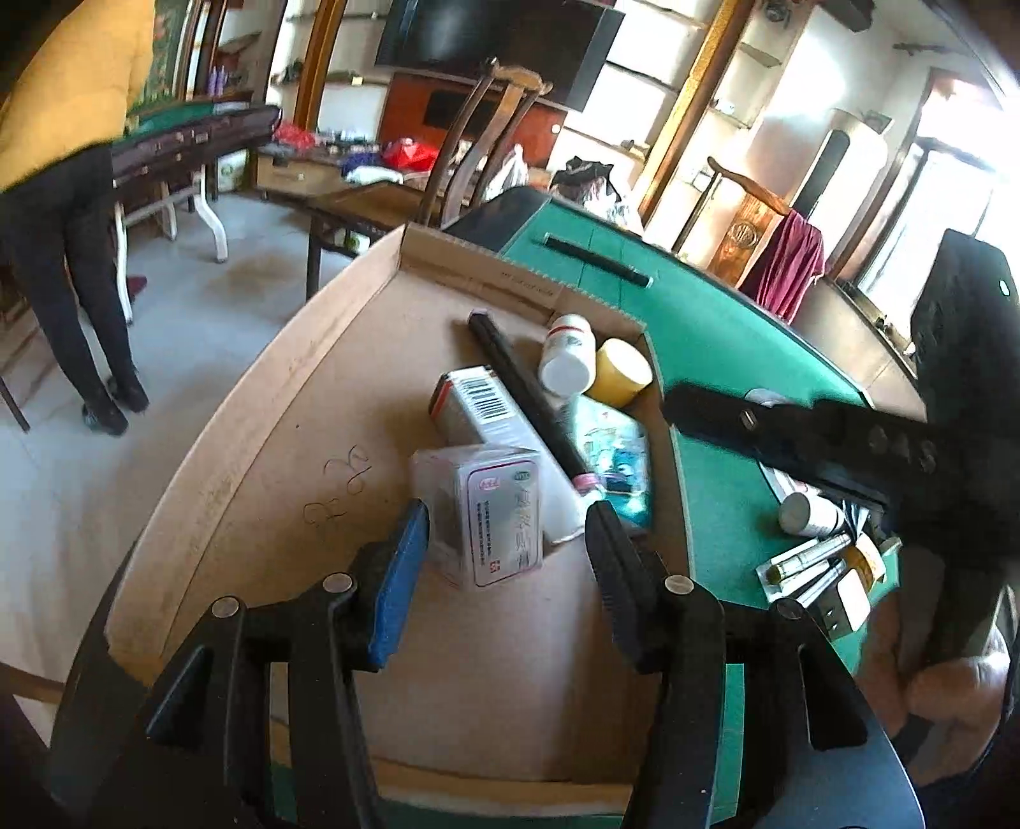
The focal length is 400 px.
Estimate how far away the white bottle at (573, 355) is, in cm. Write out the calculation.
Real size: about 3.3 cm
Endpoints: (542, 355), (595, 355)
Size in the image = 595 - 542 = 53 px
Depth = focal length * real size / size in the image = 400 * 3.3 / 53 = 24.9 cm
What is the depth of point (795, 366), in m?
0.516
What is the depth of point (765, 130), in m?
1.287
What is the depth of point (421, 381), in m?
0.220
